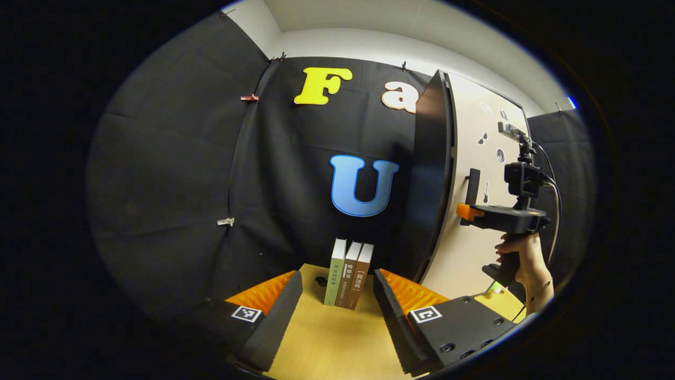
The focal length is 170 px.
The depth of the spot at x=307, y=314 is 44.4 cm.
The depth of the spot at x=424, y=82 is 82.5 cm.
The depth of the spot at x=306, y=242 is 85.9 cm.
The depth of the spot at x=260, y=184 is 82.5 cm.
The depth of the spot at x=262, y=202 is 83.7 cm.
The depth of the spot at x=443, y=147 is 38.1 cm.
